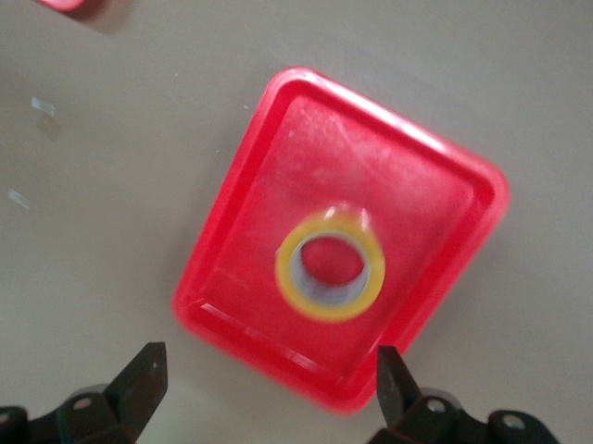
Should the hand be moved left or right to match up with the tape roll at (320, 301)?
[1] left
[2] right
[2]
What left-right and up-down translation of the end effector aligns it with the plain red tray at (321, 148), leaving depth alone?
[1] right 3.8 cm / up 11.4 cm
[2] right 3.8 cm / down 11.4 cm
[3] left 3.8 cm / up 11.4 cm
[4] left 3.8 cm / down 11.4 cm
[1]
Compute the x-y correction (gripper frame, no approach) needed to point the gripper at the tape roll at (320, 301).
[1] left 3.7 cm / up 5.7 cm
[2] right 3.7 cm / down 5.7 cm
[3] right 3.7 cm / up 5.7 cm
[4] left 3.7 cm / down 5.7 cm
[2]
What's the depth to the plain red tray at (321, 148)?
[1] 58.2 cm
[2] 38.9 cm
[2]
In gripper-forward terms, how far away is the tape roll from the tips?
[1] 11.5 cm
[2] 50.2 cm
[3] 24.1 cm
[3]
